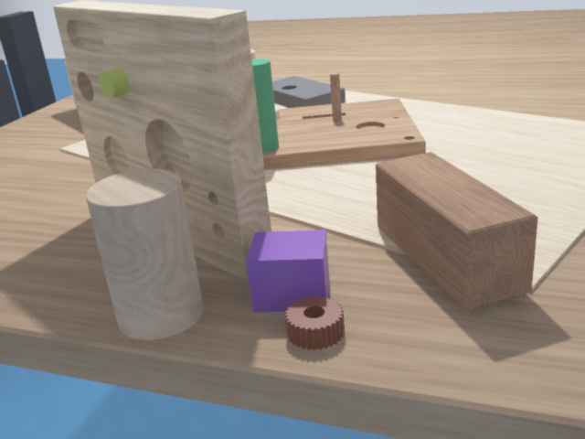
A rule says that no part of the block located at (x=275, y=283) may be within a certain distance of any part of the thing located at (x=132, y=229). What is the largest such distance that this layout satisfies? 27 millimetres.
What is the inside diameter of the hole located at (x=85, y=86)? 20 millimetres.
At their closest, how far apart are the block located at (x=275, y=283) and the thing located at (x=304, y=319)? 4 millimetres.
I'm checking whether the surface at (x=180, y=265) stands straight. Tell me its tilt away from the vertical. 0 degrees.
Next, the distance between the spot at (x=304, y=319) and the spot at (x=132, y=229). 91 millimetres.
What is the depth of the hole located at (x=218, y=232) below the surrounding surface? 3 millimetres.
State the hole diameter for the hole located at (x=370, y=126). 25 millimetres.
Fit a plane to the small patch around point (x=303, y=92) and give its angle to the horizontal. 1 degree.
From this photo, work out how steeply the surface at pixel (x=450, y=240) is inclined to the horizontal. 90 degrees.
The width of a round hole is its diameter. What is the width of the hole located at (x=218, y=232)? 11 millimetres.
